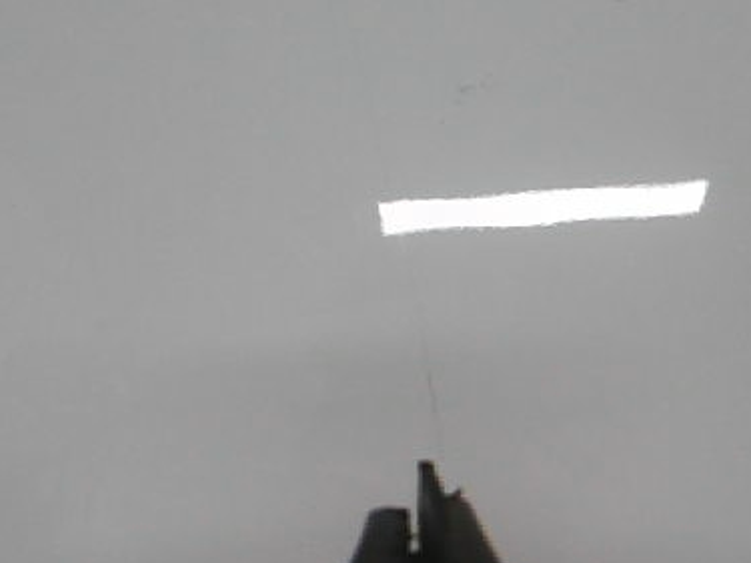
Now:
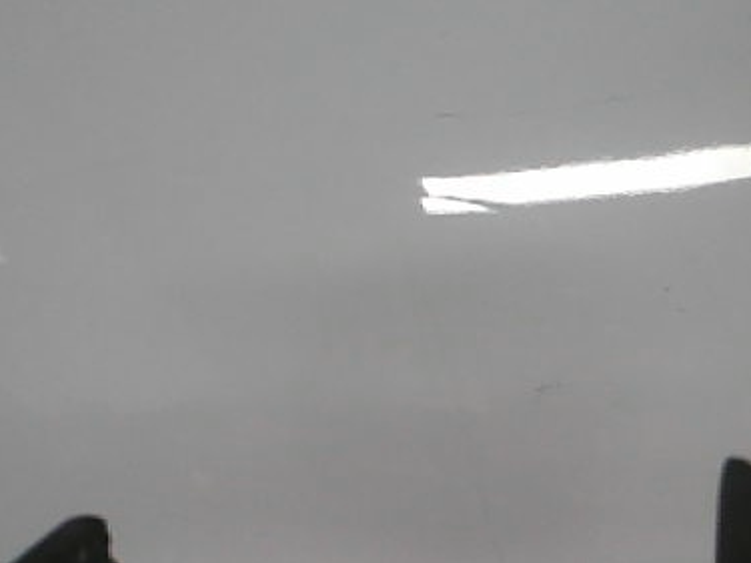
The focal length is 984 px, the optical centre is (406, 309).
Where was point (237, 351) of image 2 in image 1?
[123, 44]
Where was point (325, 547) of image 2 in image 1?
[217, 271]
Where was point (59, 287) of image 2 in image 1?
out of view
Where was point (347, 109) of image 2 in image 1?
out of view
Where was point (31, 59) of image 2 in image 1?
out of view
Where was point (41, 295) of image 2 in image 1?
out of view
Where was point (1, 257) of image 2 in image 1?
out of view
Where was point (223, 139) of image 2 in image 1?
out of view
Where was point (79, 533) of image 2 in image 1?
on the gripper
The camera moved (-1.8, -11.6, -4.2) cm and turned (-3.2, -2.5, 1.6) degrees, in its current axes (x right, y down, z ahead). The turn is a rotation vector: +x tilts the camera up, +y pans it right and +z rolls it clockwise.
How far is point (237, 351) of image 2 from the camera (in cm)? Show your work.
In image 1: (123, 44)
Lens distortion: small
Without the rotation = (123, 44) rotated by (3.2, 2.5, -1.6) degrees = (157, -5)
Disparity in y = -5 − 351 = -356 px
Pixels from centre = -5 − 309 = -314 px
Depth = (focal length × move down − pixels from centre × move ahead) ÷ disparity = (984 × (-11.6) − (-314) × (-4.2)) ÷ (-356) = (-11414.4 − 1318.8) ÷ (-356) = -12733.2 ÷ (-356) = 35.8 cm
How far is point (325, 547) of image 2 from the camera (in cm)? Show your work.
In image 1: (217, 271)
Lens distortion: small
Without the rotation = (217, 271) rotated by (3.2, 2.5, -1.6) degrees = (259, 221)
Disparity in y = 221 − 547 = -326 px
Pixels from centre = 221 − 309 = -88 px
Depth = (focal length × move down − pixels from centre × move ahead) ÷ disparity = (984 × (-11.6) − (-88) × (-4.2)) ÷ (-326) = (-11414.4 − 369.6) ÷ (-326) = -11784 ÷ (-326) = 36.1 cm
